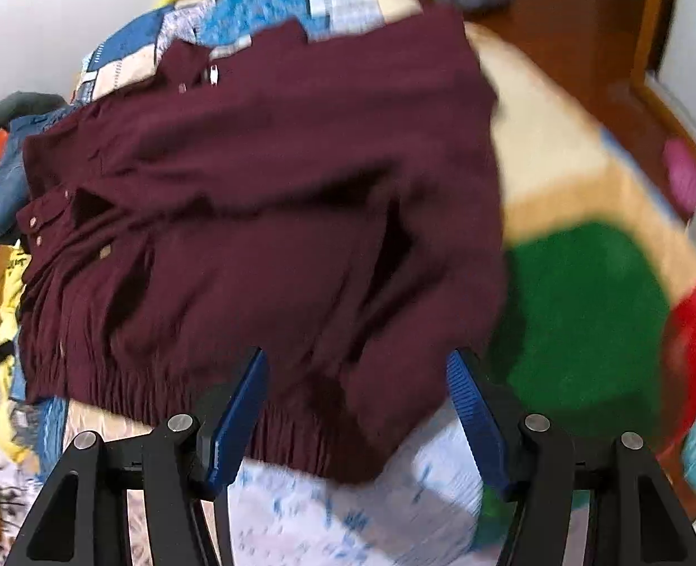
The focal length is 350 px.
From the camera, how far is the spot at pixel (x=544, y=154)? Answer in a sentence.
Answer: The spot at pixel (x=544, y=154) sits 19.5 cm from the camera.
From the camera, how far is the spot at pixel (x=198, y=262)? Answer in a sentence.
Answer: The spot at pixel (x=198, y=262) sits 20.7 cm from the camera.
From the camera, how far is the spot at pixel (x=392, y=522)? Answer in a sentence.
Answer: The spot at pixel (x=392, y=522) sits 15.2 cm from the camera.
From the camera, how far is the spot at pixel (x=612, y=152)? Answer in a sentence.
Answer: The spot at pixel (x=612, y=152) sits 19.4 cm from the camera.
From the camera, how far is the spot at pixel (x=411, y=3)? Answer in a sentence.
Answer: The spot at pixel (x=411, y=3) sits 43.3 cm from the camera.
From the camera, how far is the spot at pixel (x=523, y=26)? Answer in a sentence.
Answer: The spot at pixel (x=523, y=26) sits 92.1 cm from the camera.
